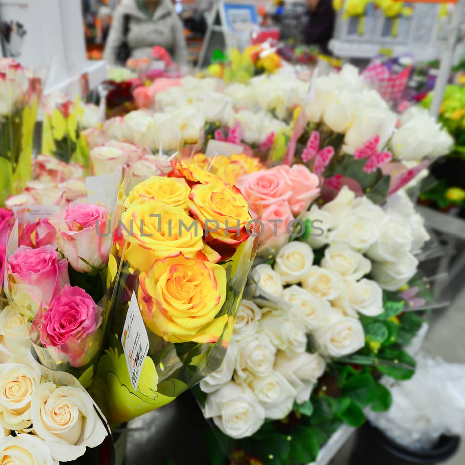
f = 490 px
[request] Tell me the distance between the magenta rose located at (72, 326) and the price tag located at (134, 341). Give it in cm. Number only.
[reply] 4.5
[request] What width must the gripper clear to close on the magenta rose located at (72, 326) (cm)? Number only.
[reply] 4.4
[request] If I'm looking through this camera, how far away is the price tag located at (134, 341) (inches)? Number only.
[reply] 13.9
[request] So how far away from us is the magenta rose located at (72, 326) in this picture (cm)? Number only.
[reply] 34.1
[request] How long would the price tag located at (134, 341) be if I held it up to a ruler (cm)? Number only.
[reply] 7.1
